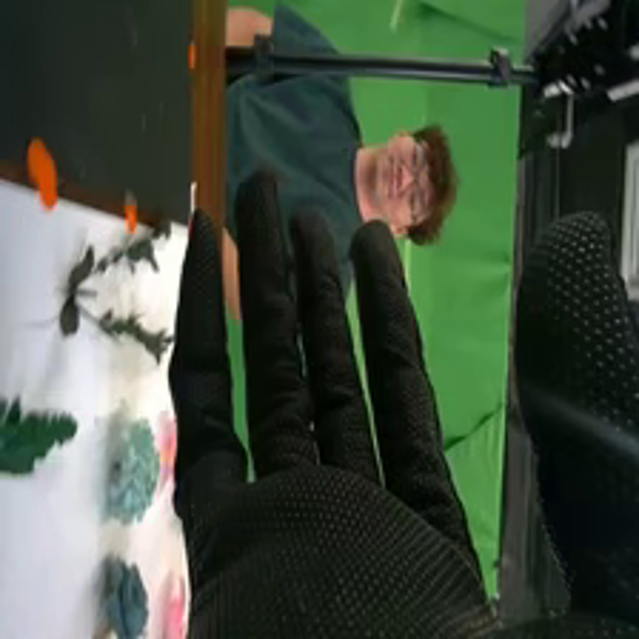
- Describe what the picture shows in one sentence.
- A black gloved hand reaches into a sideways view of a person with glasses and a dark teal shirt in front of a green backdrop, with artificial-looking flowers and leaves on a white surface to the left.
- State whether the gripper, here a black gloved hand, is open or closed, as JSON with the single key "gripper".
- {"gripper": "open"}
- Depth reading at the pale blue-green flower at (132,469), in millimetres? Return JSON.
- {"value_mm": 239}
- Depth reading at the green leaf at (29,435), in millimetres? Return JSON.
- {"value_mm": 177}
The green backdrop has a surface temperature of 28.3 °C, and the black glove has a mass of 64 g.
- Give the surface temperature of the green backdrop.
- 28.3 °C
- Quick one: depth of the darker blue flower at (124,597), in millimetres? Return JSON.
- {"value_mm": 235}
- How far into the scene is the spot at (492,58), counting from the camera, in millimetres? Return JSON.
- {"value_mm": 536}
